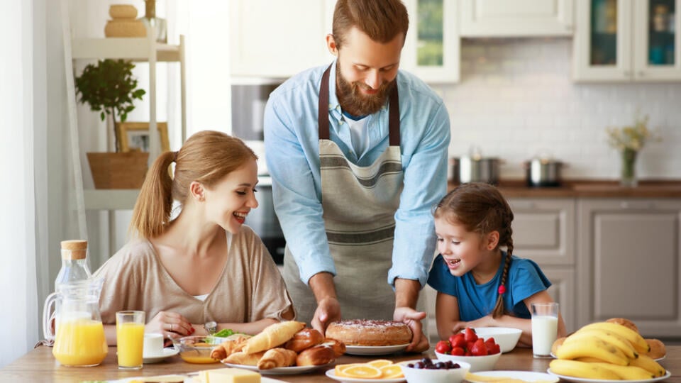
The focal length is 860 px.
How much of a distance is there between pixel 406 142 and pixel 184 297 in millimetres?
740

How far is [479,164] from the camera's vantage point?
208 inches

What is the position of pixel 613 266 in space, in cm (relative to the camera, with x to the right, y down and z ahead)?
(156, 43, 492)

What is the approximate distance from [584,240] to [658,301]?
0.56 metres

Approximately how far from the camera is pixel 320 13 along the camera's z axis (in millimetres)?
5141

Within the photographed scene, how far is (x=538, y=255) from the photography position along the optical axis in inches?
194

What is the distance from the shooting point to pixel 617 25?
5090 millimetres

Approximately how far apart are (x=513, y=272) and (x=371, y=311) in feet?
1.45

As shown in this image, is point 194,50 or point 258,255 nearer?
point 258,255

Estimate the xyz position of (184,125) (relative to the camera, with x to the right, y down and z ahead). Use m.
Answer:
(-0.58, -0.24, 3.21)

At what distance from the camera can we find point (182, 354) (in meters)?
1.77

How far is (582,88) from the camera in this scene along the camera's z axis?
549cm

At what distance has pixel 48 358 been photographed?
5.97 feet

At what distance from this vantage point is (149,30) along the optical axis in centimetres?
295

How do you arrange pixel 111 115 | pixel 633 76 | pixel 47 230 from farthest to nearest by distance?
1. pixel 633 76
2. pixel 111 115
3. pixel 47 230

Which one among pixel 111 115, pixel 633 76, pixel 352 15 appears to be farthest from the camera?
pixel 633 76

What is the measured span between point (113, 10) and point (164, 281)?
4.13ft

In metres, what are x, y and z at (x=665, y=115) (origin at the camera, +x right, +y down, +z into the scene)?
(2.07, -0.48, 5.49)

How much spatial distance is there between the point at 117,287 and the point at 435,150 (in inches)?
36.0

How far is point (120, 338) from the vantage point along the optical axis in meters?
1.70

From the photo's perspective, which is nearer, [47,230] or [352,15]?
[352,15]

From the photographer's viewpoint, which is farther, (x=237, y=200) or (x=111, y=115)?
(x=111, y=115)

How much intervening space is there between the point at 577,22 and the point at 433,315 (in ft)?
6.33
